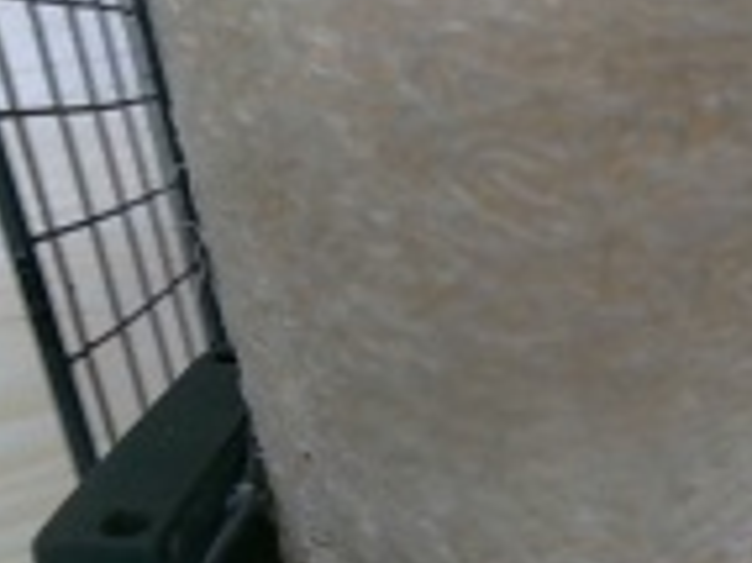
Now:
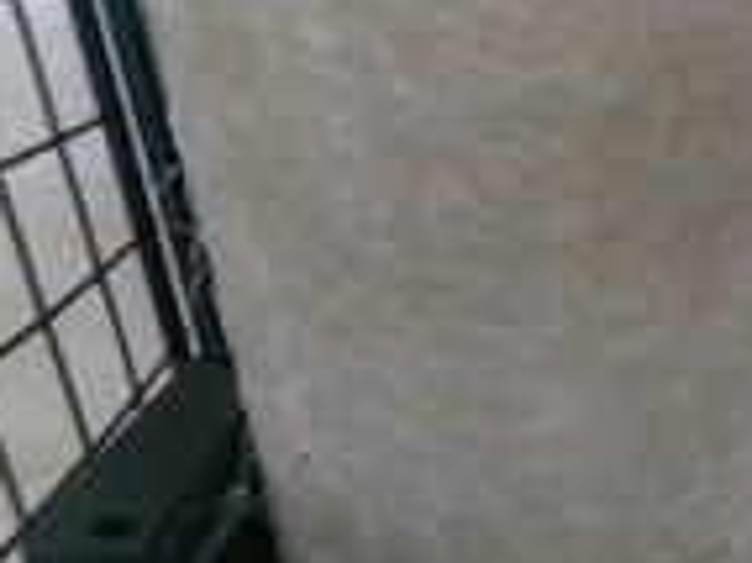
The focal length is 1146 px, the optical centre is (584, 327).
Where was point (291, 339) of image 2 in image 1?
on the gripper
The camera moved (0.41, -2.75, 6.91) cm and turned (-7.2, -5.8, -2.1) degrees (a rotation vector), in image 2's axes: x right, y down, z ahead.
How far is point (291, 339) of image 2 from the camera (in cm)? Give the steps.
Match in image 1: it moves with the camera, so can't triangulate
Depth ≈ 6.2 cm
